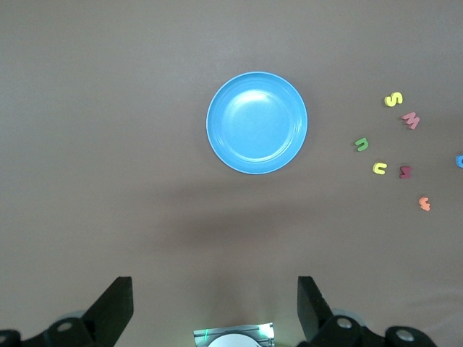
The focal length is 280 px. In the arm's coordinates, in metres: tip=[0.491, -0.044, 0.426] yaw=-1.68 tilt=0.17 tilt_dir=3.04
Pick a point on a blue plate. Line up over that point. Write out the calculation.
Blue plate: at (257, 119)
Spot straight below the gripper: (228, 155)
Error right in the image ≈ 0.062 m
Error up in the image ≈ 0.070 m
Image right, in the arm's axes = (cos(yaw), sin(yaw)) = (cos(-1.68), sin(-1.68)) = (-0.109, -0.994)
Image up, in the arm's axes = (-sin(yaw), cos(yaw)) = (0.994, -0.109)
Move = error right * image right + error up * image up = 0.062 * (-0.109, -0.994) + 0.070 * (0.994, -0.109) = (0.063, -0.069) m
Target = tip + move = (0.491, -0.044) + (0.063, -0.069) = (0.554, -0.113) m
Distance to move = sqrt(0.063^2 + (-0.069)^2) = 0.093 m
Lined up before moving (within 0.02 m)? 0.093 >= 0.02, so no
